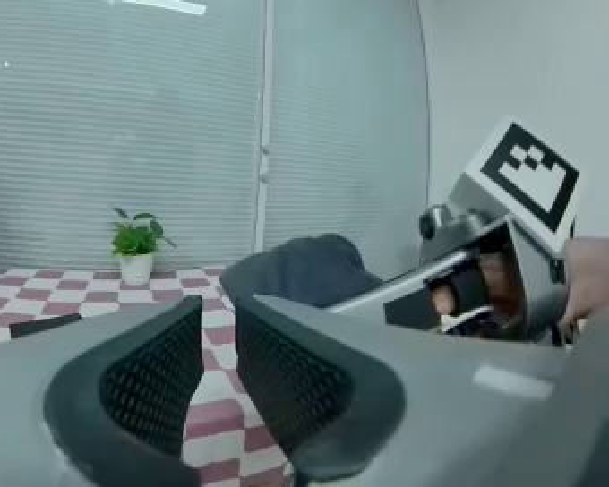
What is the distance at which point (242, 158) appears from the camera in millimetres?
915

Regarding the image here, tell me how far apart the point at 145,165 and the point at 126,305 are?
444 millimetres

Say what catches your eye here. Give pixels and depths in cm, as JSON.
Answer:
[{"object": "cloth", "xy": [303, 264], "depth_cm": 17.5}]

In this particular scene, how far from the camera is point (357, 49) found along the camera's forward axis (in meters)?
1.104

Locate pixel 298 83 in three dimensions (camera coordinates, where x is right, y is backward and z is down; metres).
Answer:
(0.003, -0.963, -0.628)

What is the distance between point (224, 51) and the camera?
2.512 feet

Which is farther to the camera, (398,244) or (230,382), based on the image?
(398,244)

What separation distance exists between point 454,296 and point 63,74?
1.010 m

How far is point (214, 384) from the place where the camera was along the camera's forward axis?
423 millimetres

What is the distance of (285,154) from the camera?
3.302 feet

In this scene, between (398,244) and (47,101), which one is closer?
(47,101)

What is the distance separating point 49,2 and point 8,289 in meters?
0.920

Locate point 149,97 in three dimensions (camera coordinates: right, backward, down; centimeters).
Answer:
(-48.1, -67.2, -45.5)

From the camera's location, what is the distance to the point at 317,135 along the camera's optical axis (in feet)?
3.517

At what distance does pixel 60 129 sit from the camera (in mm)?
541

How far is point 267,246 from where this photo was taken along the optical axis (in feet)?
3.485

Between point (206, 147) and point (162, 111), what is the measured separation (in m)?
0.197

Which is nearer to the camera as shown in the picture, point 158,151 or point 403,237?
point 158,151
